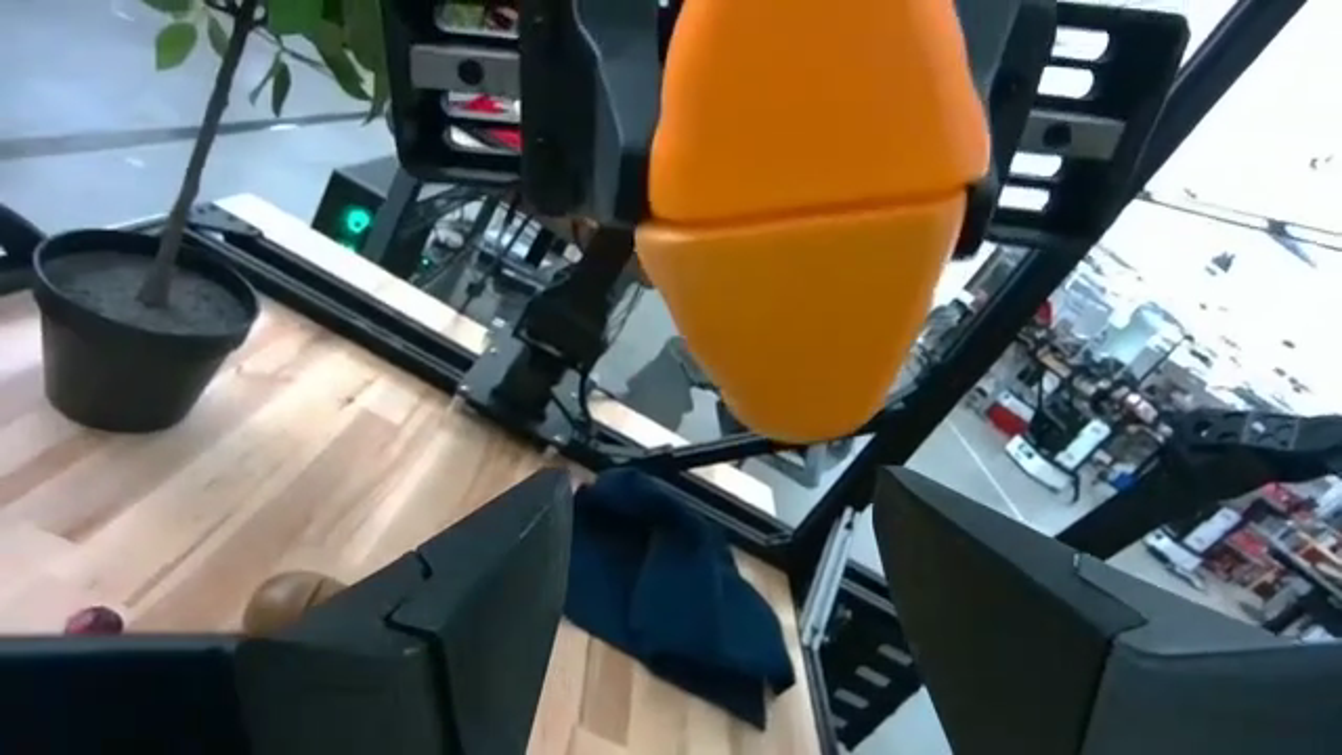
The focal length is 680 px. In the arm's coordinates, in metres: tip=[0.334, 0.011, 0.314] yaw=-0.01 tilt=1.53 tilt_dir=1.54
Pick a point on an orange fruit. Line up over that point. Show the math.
Orange fruit: at (816, 210)
Going straight down, the gripper lands at: (737, 501)
Error right in the image: about -0.017 m (measured in the arm's xy plane; from this camera angle, the point appears right of the landing spot)
Error up in the image: about -0.004 m
Image right, in the arm's axes = (cos(yaw), sin(yaw)) = (cos(-0.01), sin(-0.01)) = (1.000, -0.010)
Image up, in the arm's axes = (-sin(yaw), cos(yaw)) = (0.010, 1.000)
Move = error right * image right + error up * image up = -0.017 * (1.000, -0.010) + (-0.004) * (0.010, 1.000) = (-0.017, -0.004) m
Goal = tip + move = (0.334, 0.011) + (-0.017, -0.004) = (0.317, 0.007) m
Distance to move = sqrt((-0.017)^2 + (-0.004)^2) = 0.017 m
Lined up already (within 0.02 m)? 0.017 < 0.02, so yes
